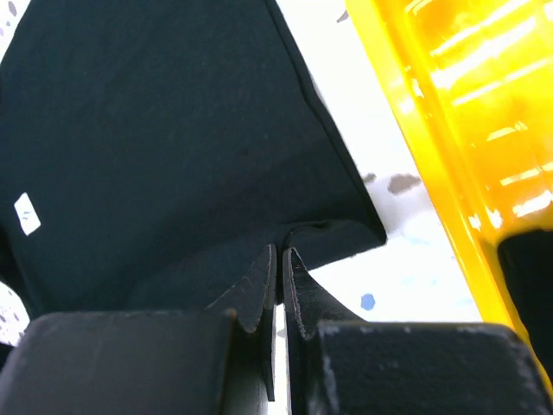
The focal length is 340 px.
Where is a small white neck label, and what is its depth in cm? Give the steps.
Position in the image: (29, 220)
Edge pixels: (19, 199), (34, 231)
Span in the image = sqrt((34 - 19)^2 + (231 - 199)^2) = 35 px
True span ≈ 4.9 cm
Distance = focal length * true span / span in the image = 340 * 4.9 / 35 = 47.6 cm
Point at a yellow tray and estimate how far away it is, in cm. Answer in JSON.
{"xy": [463, 67], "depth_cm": 18.4}
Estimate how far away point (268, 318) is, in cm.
7.8
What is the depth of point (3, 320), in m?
0.637
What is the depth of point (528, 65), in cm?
17.1
